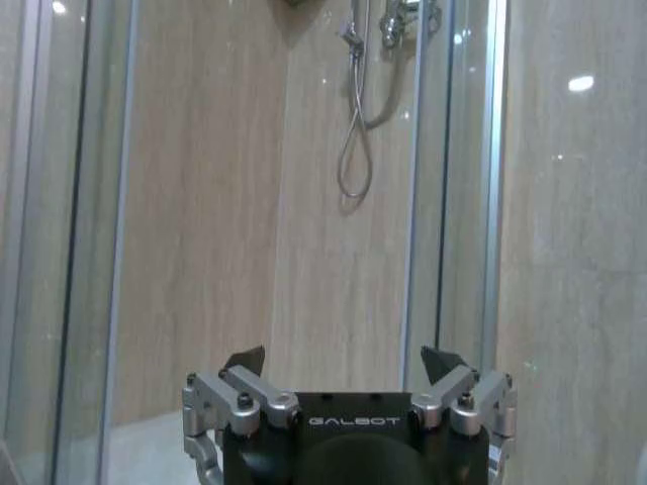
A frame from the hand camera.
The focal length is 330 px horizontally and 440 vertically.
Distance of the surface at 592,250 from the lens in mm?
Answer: It's 807 mm away.
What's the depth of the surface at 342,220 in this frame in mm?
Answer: I'd estimate 1307 mm.
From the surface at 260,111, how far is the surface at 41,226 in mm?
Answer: About 801 mm apart.
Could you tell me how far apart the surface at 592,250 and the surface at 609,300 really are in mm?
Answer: Just about 97 mm.
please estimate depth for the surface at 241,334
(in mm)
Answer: Approximately 1296 mm.
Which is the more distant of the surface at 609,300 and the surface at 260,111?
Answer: That's the surface at 260,111.
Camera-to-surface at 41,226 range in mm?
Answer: Close to 780 mm.
